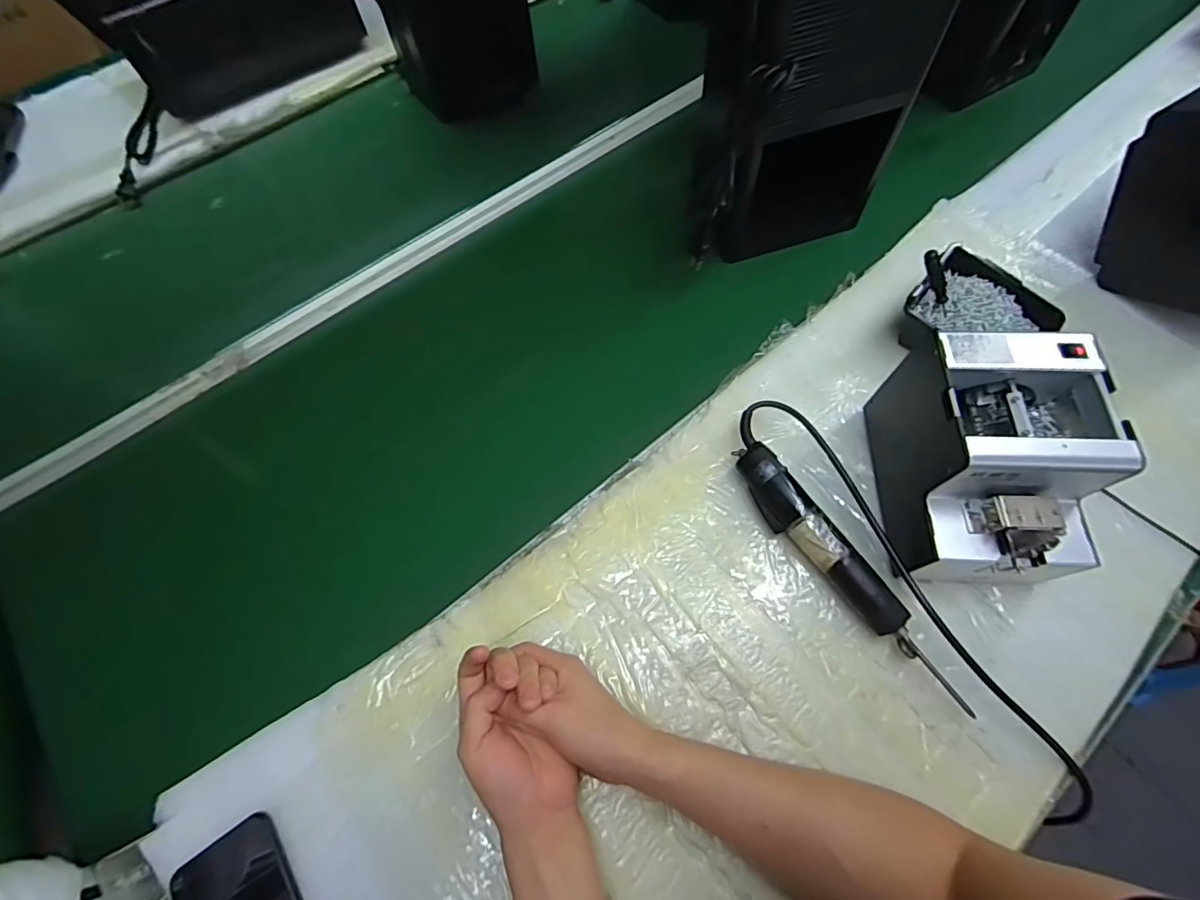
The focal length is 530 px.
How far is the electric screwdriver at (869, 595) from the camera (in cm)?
47.7
